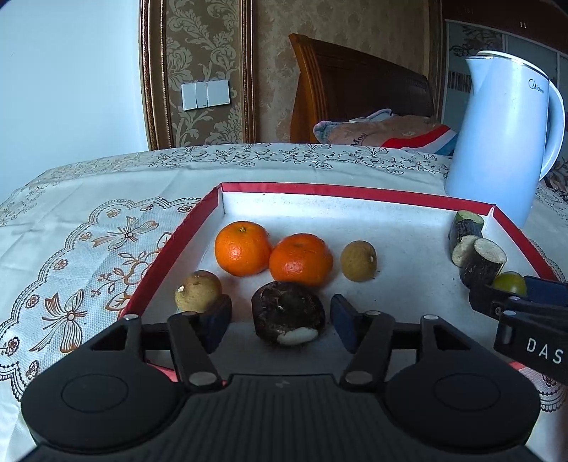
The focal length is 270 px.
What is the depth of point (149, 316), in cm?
14.3
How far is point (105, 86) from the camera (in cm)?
57.6
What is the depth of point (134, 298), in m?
0.135
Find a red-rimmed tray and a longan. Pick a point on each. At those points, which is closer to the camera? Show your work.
Red-rimmed tray: pixel (355, 193), depth ≈ 25.4 cm
Longan: pixel (358, 260), depth ≈ 18.2 cm
Compare the depths: 18.2 < 25.4
Answer: longan
